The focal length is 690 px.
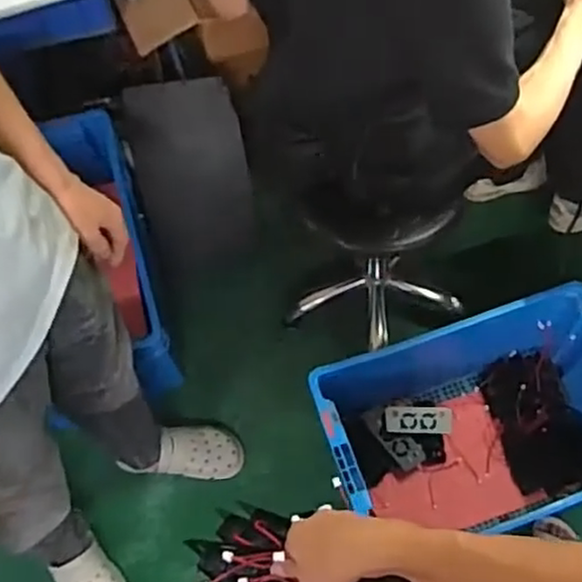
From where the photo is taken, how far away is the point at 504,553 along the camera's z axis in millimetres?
447

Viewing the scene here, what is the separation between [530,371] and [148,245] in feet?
3.086

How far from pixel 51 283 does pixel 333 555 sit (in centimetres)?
49.2

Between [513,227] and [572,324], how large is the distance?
30.9cm

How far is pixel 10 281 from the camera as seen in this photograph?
0.744 meters

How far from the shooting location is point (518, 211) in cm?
162.1

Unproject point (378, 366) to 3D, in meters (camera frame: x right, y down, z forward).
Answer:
(0.196, 0.168, 1.493)

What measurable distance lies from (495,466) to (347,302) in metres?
0.504

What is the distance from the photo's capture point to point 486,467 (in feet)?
4.850

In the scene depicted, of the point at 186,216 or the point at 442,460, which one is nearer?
the point at 442,460

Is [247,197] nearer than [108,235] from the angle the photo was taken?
No

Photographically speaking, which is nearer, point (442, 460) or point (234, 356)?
point (442, 460)

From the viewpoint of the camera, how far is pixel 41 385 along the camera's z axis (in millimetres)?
885

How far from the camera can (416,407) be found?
1.500m

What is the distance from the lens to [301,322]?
1588 mm

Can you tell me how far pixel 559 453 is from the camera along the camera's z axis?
1465mm

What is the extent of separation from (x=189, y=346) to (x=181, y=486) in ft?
1.126

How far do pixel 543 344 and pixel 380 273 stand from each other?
1.330 feet

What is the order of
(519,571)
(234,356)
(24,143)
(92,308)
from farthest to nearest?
1. (234,356)
2. (92,308)
3. (24,143)
4. (519,571)

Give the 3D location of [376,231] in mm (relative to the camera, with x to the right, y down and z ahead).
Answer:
(158, -106, 1252)

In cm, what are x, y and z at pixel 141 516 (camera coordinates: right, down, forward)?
(-31.4, 48.7, 149.8)

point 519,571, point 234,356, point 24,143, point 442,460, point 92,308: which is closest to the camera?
point 519,571

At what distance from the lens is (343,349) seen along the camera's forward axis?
1.582m
